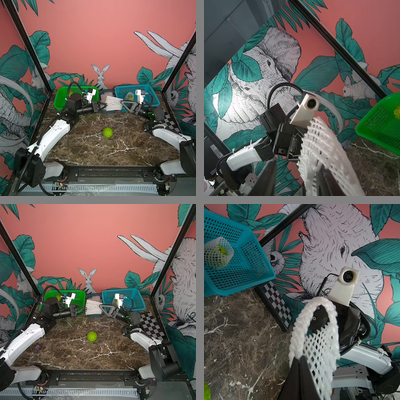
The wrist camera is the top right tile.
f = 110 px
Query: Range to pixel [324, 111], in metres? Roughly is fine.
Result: I'd say 0.75 m.
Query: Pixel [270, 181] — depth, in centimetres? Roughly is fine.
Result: Looks like 7 cm.
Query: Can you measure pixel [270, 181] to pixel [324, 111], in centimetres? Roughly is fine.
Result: About 71 cm.
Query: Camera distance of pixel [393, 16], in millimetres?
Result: Approximately 431 mm.
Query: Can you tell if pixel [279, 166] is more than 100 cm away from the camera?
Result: No.
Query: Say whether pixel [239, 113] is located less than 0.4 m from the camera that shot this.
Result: No.
